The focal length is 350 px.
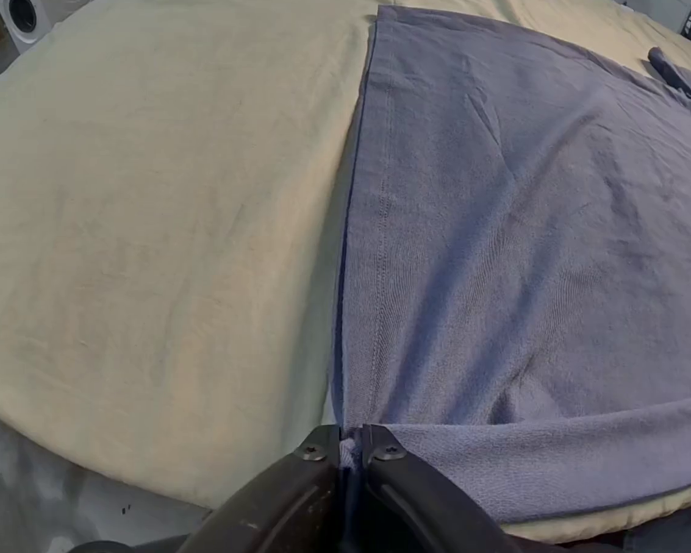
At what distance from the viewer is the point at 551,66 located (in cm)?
27.7

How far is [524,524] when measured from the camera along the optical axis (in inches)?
4.42

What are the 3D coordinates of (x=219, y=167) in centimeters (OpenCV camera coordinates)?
(-8.1, -7.0, 20.8)

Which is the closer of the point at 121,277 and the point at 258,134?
the point at 121,277

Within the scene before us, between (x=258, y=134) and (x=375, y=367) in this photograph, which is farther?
(x=258, y=134)

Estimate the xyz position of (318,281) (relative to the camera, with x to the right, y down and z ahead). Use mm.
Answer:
(-14, 2, 175)

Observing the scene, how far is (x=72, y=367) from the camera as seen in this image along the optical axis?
148mm

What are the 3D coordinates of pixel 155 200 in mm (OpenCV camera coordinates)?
(-121, -49, 197)

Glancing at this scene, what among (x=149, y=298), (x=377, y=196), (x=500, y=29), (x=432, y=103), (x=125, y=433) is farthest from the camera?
(x=500, y=29)

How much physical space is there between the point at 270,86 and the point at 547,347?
0.887 ft

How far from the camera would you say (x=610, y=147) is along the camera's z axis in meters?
0.224

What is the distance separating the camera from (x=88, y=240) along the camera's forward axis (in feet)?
0.606

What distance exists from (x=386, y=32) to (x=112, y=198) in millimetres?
299

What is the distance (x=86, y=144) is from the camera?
23.5 cm

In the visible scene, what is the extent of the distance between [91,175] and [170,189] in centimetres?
8.7

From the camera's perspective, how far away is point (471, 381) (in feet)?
0.492

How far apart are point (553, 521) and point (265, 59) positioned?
0.390 meters

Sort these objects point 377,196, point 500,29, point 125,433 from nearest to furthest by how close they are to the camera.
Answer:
point 125,433 < point 377,196 < point 500,29

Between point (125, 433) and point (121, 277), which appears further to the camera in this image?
point (121, 277)

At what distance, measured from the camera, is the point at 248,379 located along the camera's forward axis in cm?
15.4

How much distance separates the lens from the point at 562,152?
216 millimetres

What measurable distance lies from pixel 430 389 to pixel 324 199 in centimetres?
11.8

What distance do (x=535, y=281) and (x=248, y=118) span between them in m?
0.219
